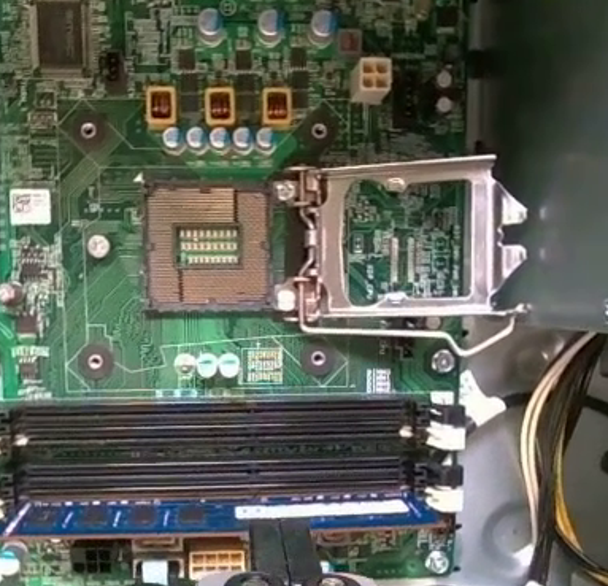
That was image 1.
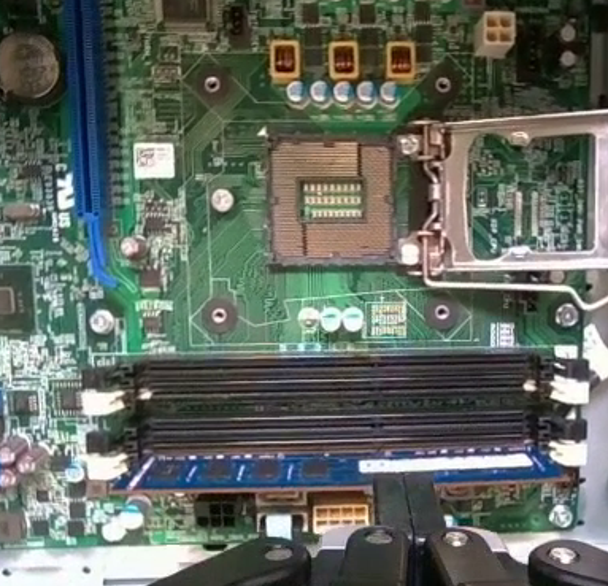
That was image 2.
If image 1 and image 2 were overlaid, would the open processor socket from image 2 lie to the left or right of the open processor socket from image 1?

right

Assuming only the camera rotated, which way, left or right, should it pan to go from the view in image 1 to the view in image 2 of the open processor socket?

left

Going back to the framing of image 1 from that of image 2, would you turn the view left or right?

right

